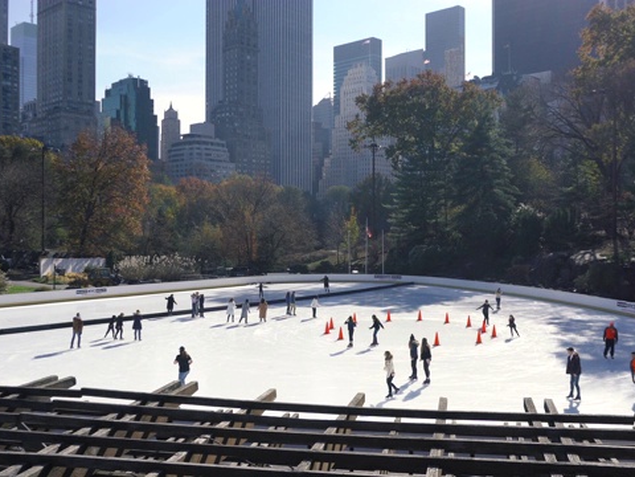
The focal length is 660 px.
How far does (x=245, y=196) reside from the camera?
2978 inches

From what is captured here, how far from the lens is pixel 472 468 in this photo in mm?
5898

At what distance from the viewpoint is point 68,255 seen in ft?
200

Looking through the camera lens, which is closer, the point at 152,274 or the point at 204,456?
the point at 204,456

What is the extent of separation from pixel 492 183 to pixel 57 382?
57072 millimetres

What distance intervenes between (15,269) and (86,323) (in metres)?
31.9

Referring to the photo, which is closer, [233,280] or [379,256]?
[233,280]

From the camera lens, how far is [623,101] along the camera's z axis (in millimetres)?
45232

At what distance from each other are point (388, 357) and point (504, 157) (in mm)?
59911

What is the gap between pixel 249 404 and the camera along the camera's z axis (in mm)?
8024

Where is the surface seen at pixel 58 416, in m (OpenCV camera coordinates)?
(-2.88, 1.99, 7.47)

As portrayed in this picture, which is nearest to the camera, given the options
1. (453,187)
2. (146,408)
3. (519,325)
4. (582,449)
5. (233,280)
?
(582,449)

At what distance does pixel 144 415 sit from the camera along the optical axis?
797cm

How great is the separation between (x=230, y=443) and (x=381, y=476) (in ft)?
8.15

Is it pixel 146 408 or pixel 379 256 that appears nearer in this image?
pixel 146 408

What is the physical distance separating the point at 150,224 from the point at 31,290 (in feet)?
102

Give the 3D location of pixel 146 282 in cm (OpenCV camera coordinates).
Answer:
(-1277, 331, 4968)

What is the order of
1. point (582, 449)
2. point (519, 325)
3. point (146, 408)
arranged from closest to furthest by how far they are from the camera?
point (582, 449) < point (146, 408) < point (519, 325)

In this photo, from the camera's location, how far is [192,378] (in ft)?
64.4

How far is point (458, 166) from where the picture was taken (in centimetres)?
6454

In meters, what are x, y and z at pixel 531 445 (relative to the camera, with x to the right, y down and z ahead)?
(2.10, 2.04, 6.37)

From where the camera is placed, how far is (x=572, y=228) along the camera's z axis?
57.5 meters

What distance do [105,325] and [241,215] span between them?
37.6m
